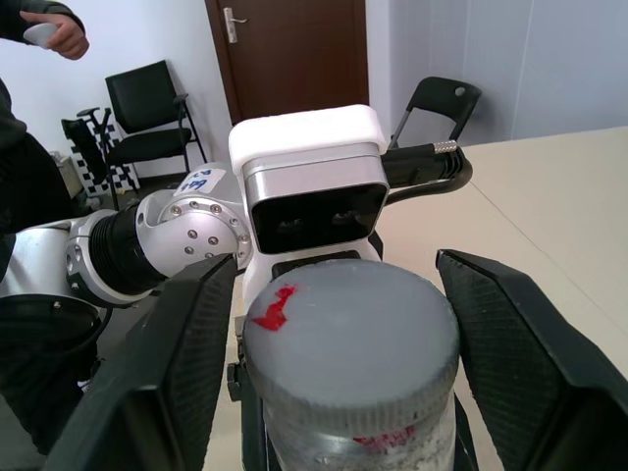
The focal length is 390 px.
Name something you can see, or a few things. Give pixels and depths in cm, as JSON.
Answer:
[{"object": "lid", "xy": [351, 325], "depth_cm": 8.2}]

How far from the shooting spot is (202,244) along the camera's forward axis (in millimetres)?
222

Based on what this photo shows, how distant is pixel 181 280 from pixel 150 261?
167mm

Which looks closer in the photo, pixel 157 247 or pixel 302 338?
pixel 302 338

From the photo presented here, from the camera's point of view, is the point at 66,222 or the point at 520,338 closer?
the point at 520,338

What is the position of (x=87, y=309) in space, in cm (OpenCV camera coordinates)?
(-14.8, 5.1, 25.9)

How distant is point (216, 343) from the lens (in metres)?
0.082

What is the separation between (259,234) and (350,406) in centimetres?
6.0

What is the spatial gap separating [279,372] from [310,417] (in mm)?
10

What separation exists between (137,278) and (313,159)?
185 mm

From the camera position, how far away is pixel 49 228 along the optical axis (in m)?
0.266

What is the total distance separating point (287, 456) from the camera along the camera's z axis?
0.083m

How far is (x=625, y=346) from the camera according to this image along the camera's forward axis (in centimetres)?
30.9

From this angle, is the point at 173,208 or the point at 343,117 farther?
the point at 173,208

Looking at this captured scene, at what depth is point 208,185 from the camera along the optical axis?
220mm

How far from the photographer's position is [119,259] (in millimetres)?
235

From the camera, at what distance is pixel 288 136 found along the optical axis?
4.10 inches

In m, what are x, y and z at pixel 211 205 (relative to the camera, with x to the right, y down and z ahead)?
(-0.054, -0.016, 0.215)
